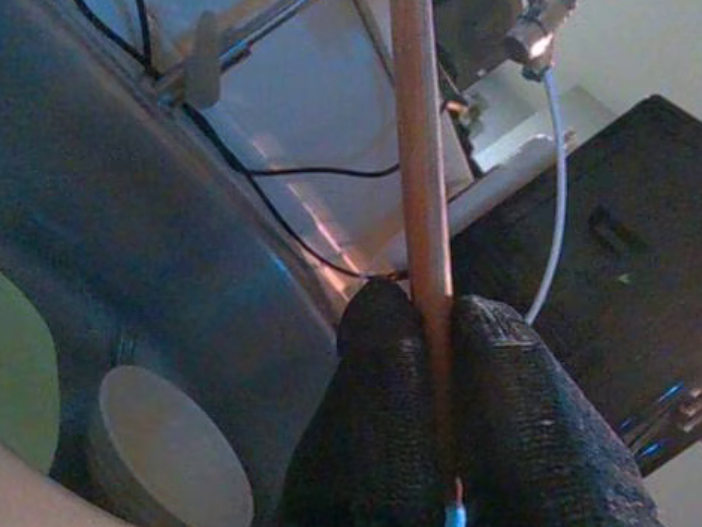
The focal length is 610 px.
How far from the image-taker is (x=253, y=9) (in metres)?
0.51

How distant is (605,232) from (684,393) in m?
0.17

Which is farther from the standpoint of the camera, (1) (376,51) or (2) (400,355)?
(1) (376,51)

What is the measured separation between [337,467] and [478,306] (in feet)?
0.11

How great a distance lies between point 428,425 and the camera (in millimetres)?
68

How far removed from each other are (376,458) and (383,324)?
0.02 metres

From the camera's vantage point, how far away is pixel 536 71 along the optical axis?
1.278 ft

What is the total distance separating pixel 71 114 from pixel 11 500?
37.8 cm

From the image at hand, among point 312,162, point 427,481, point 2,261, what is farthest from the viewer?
point 312,162

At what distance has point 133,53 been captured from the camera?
0.48 meters

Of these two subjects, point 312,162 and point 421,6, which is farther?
point 312,162

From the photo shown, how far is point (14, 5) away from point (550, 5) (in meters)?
0.32

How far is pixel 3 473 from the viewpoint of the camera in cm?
12.1

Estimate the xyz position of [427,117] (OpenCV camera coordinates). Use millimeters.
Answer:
(13, -24, 99)

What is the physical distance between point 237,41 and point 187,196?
0.14 metres

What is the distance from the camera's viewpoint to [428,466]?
63 mm

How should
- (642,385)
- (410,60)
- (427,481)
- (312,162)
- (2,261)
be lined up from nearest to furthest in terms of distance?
(427,481), (410,60), (2,261), (642,385), (312,162)

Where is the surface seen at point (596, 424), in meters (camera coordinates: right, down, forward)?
(0.028, 0.018, 0.067)

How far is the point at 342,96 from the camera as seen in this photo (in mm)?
628

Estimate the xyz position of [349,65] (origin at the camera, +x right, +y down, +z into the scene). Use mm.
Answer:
(-1, -198, 606)

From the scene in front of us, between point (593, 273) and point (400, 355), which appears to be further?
point (593, 273)

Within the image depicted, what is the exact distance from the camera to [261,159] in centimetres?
65.8

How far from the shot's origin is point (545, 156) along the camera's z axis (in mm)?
685
